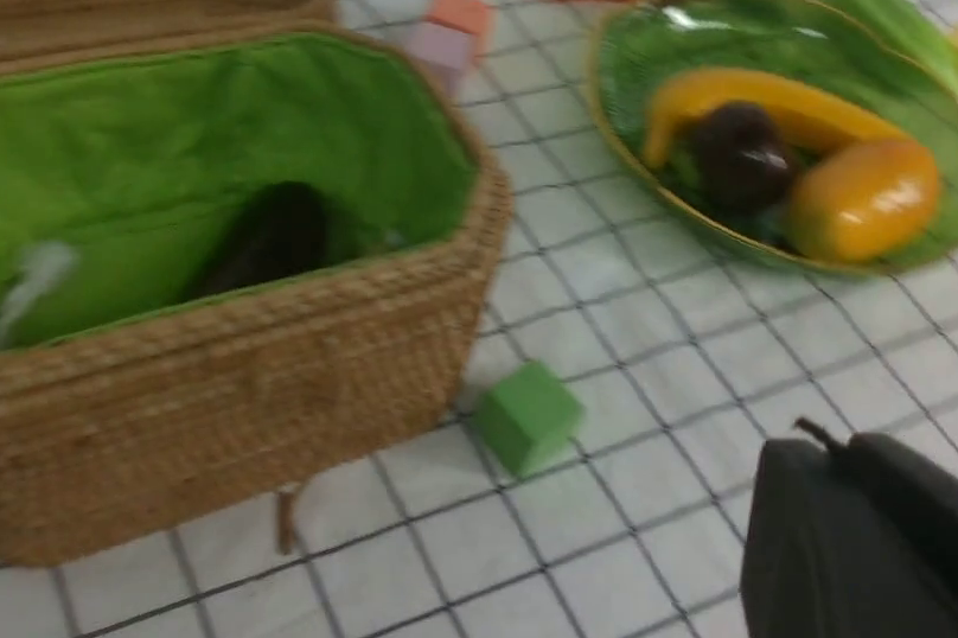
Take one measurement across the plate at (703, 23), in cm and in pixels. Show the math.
Physical size ~ 25.3 cm
Edges: (612, 12), (951, 249)
Size in the image = sqrt((951 - 612)**2 + (249 - 12)**2) = 414 px
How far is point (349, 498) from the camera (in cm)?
48.5
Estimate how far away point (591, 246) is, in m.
0.615
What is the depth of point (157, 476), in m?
0.417
